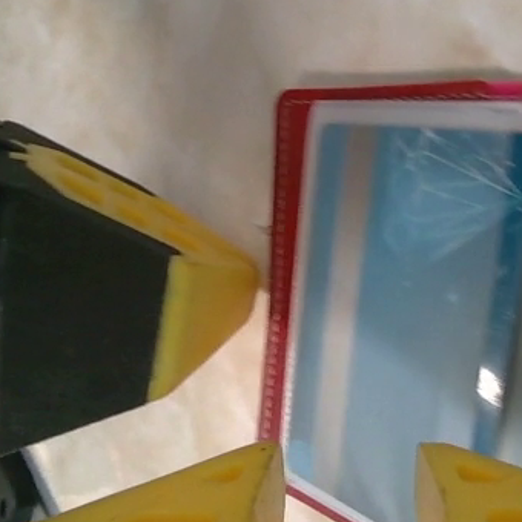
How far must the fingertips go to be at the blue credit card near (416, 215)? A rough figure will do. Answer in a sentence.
The blue credit card near (416, 215) sits 5 cm from the gripper's fingertips.

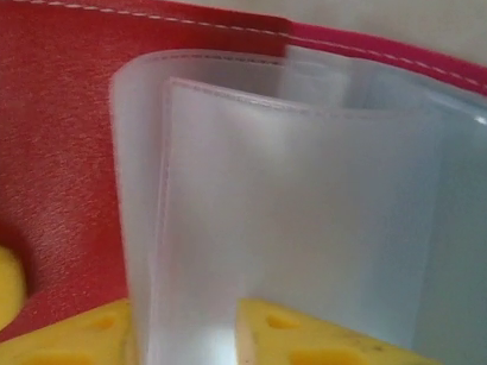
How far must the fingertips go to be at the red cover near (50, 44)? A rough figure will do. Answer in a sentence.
The red cover near (50, 44) sits 7 cm from the gripper's fingertips.

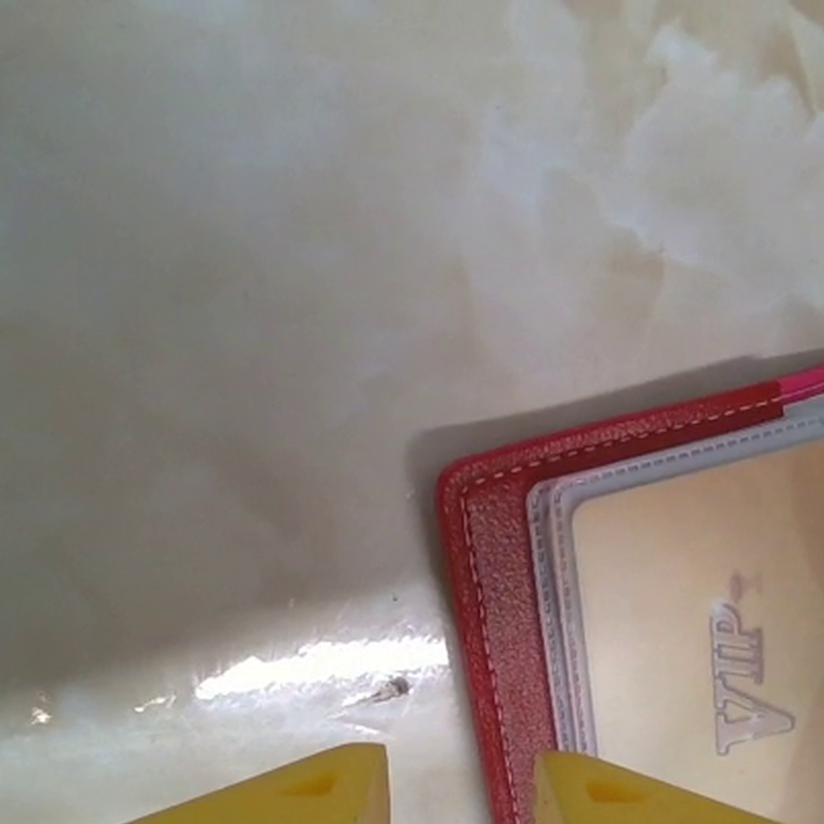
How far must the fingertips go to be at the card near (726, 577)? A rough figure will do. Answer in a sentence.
The card near (726, 577) sits 6 cm from the gripper's fingertips.

